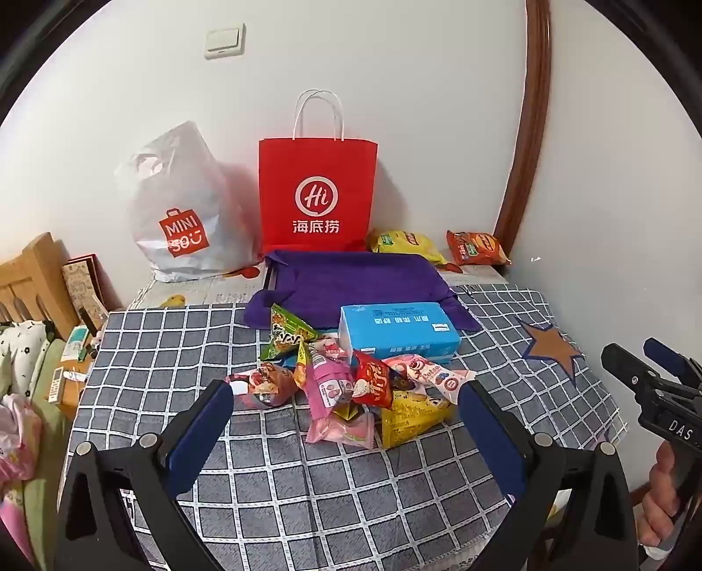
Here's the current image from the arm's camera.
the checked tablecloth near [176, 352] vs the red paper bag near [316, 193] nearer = checked tablecloth
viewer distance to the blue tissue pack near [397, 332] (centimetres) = 34
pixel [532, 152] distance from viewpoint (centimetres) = 53
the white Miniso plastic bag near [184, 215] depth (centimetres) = 42
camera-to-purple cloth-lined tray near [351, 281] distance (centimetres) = 54
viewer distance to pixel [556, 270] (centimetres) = 55
